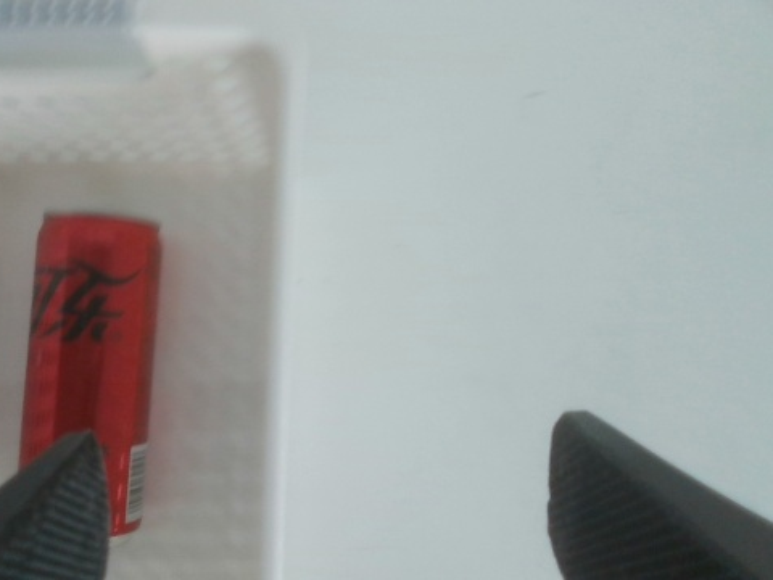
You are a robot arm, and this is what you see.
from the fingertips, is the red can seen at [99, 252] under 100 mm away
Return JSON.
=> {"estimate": false}
